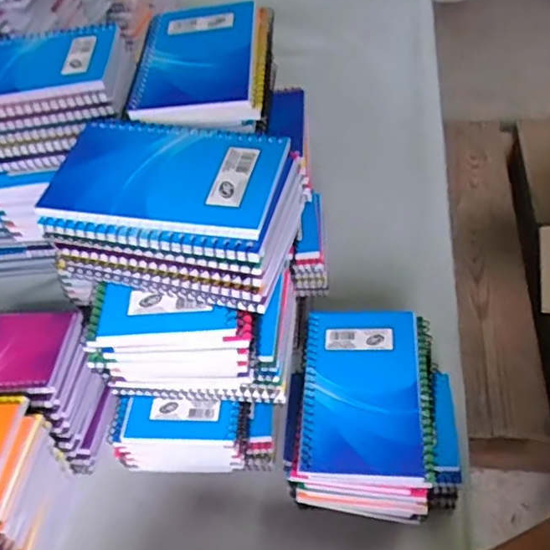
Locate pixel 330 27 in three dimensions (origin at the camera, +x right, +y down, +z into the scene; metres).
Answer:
(0.106, -0.477, 1.157)

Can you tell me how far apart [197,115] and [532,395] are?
109.2cm

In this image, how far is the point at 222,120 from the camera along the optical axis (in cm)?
39.5

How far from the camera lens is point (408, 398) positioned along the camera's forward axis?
0.420 meters

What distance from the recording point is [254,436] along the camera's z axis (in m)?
0.480

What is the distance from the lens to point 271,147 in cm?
35.4

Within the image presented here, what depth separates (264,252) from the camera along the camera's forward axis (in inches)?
12.70

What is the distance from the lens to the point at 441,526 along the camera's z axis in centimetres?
47.8

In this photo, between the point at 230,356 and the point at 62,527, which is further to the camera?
the point at 62,527

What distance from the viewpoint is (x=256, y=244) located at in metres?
0.314

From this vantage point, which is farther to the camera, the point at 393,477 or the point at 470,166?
the point at 470,166

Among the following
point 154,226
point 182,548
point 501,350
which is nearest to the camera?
point 154,226

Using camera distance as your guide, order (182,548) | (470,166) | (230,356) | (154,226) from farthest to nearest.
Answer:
(470,166)
(182,548)
(230,356)
(154,226)

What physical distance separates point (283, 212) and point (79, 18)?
533 mm

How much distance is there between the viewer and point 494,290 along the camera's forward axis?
4.523 ft

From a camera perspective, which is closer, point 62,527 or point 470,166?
point 62,527

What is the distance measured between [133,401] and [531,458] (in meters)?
1.025

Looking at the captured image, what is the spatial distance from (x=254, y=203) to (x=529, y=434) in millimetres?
1044

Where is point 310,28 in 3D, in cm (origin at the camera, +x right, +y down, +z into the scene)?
(7.1, -48.4, 118.2)

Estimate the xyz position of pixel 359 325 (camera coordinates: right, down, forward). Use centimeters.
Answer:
(6.5, 3.9, 46.4)

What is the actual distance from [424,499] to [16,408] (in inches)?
12.08

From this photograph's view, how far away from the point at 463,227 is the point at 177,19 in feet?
3.786

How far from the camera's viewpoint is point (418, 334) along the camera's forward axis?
0.453m
